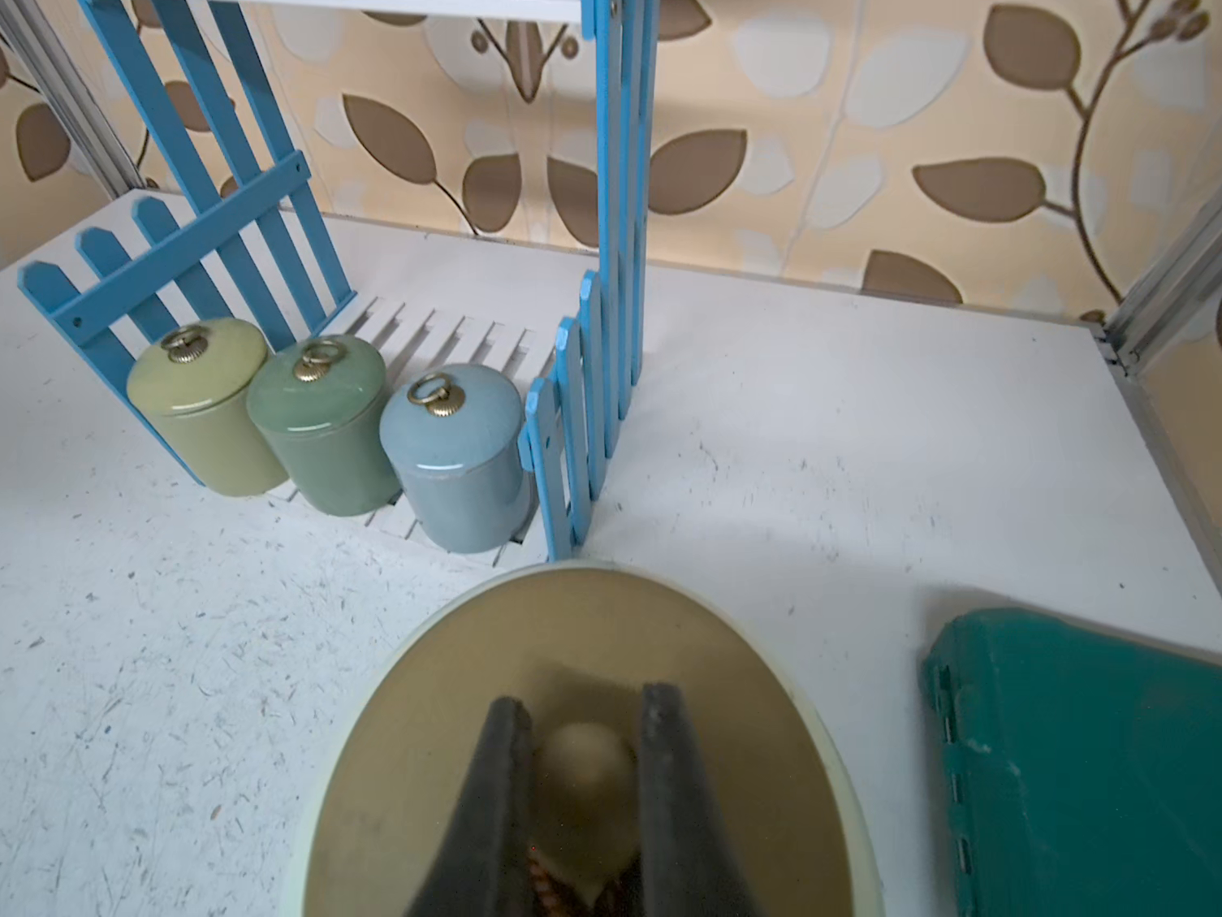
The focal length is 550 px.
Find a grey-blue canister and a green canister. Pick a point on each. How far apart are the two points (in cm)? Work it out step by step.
Grey-blue canister: at (451, 421), depth ≈ 29.7 cm
Green canister: at (321, 391), depth ≈ 31.8 cm
Gap across the image ≈ 8.3 cm
Depth gap = 31.8 - 29.7 = 2.1 cm
Distance = √(gap across the image² + depth gap²) = √(8.3² + 2.1²) = 8.6 cm
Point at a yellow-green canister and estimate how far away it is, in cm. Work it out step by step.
Position in the image: (192, 374)
Edge pixels: (191, 324), (214, 491)
Size in the image = √((214 - 191)² + (491 - 324)²) = 169 px
Physical size ≈ 10.6 cm
Distance from the camera = focal length × physical size / size in the image = 550 × 10.6 / 169 = 34.5 cm
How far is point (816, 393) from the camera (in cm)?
46.1
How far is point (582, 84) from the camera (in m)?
0.51
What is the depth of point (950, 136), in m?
0.46
